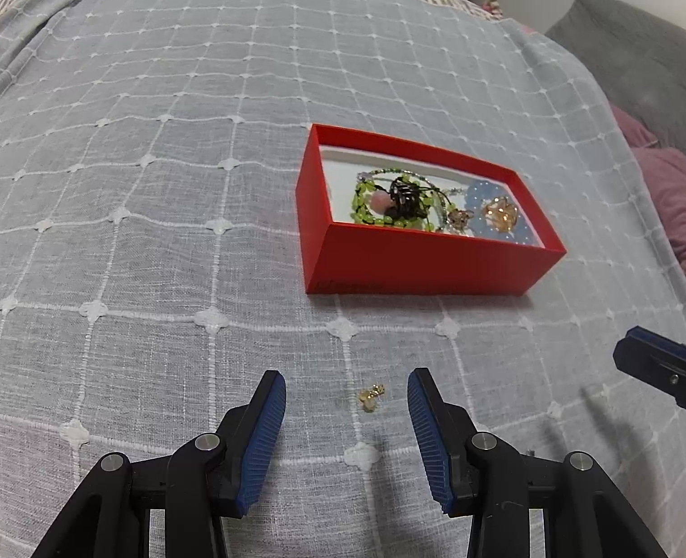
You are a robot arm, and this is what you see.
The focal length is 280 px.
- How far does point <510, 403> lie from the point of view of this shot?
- 7.1 inches.
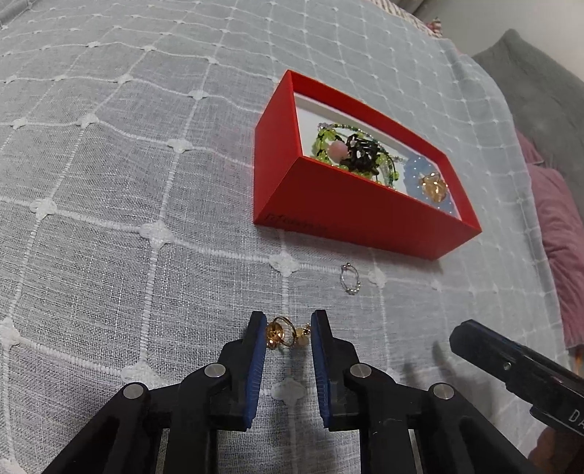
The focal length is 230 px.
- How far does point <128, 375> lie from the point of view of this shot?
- 3.5 inches.
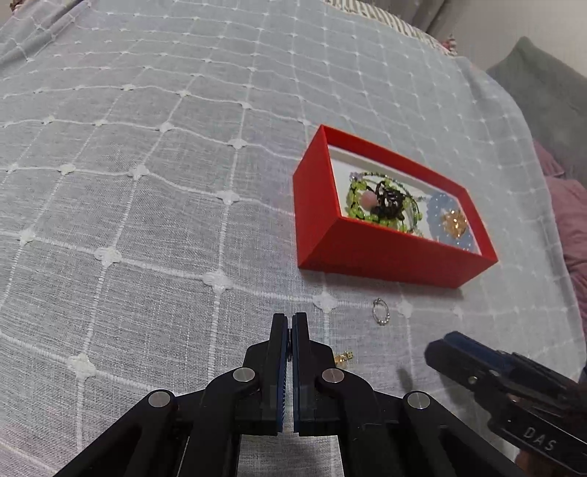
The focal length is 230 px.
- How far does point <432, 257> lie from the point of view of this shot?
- 7.1 inches.
